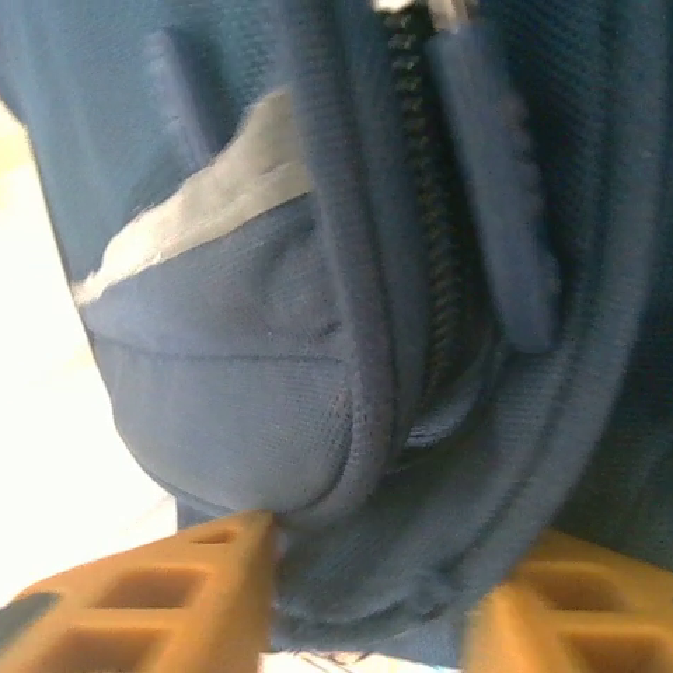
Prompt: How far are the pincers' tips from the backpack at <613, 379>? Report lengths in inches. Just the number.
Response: 2.0

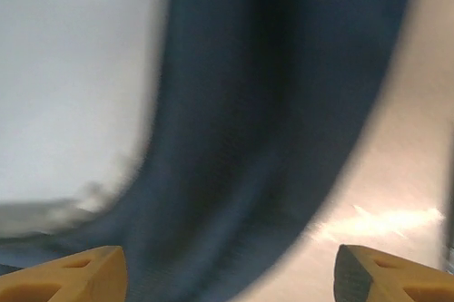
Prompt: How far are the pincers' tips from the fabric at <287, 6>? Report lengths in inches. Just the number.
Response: 3.5

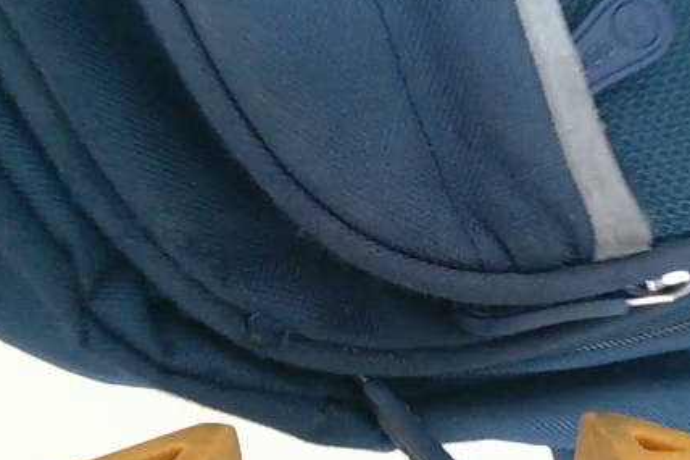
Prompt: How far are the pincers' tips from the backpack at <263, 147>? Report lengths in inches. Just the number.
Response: 2.0

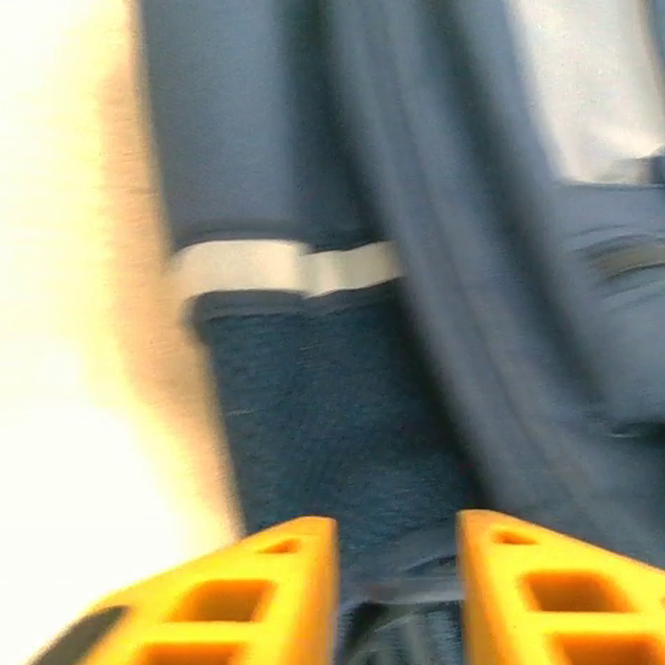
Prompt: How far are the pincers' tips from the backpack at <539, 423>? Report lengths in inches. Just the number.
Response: 2.2

